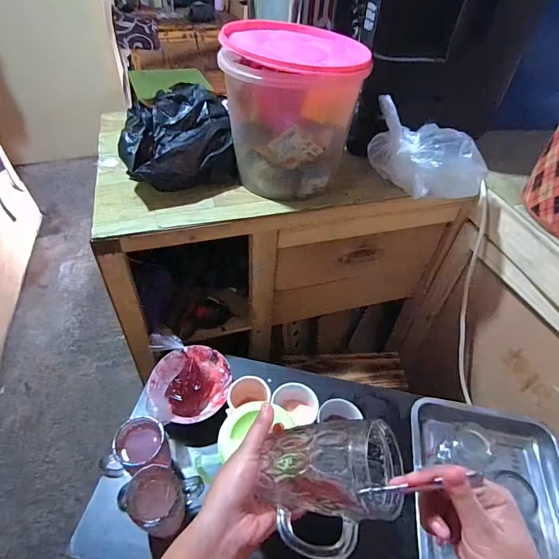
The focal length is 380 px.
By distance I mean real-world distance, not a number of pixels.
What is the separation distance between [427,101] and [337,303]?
530mm

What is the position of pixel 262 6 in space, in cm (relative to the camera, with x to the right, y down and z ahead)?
(-6.5, -102.4, 140.2)

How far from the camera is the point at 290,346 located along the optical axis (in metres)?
1.110

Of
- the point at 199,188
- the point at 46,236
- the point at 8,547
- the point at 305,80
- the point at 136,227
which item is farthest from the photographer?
the point at 46,236

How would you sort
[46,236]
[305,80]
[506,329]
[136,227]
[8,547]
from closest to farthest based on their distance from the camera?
[305,80] → [136,227] → [506,329] → [8,547] → [46,236]

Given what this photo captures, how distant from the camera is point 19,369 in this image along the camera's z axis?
1.657m

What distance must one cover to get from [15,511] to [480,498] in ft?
5.270

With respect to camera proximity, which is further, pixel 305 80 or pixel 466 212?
pixel 466 212

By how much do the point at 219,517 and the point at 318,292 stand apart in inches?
28.90

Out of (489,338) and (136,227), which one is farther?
(489,338)

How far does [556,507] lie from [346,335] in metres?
0.607

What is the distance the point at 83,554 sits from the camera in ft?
1.913

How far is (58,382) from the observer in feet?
5.310

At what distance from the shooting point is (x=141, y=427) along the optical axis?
594mm

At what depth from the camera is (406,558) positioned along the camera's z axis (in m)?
0.591

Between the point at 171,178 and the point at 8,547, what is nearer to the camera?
the point at 171,178

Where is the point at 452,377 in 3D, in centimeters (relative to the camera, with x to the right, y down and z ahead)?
(42.6, 24.2, 96.2)

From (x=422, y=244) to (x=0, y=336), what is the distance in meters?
1.858

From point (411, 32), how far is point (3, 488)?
1841mm

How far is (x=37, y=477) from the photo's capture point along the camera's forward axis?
1.381 m

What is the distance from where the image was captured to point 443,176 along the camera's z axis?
0.714m

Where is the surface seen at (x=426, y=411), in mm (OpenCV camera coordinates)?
(279, 252, 743)

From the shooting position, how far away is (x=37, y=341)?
1.754 metres
